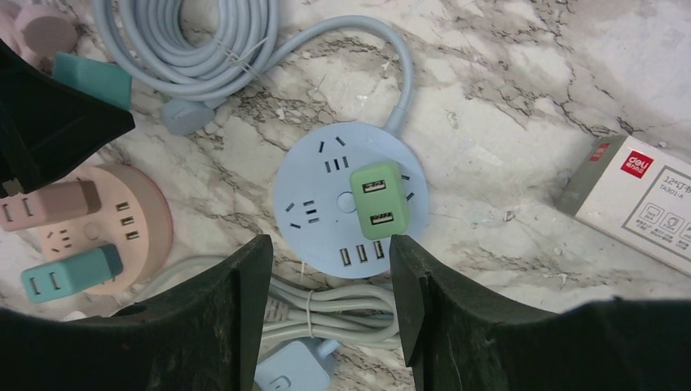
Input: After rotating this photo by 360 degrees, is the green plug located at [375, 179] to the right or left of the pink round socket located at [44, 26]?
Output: right
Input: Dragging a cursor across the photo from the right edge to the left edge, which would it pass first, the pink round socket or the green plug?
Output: the green plug
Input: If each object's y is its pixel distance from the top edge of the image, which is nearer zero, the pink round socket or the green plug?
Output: the pink round socket
